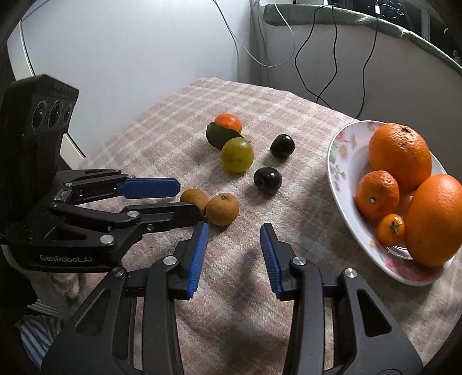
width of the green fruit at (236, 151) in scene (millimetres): 31
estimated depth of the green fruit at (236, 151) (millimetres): 165
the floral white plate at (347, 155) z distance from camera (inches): 5.6
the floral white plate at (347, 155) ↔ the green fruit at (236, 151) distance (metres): 0.108
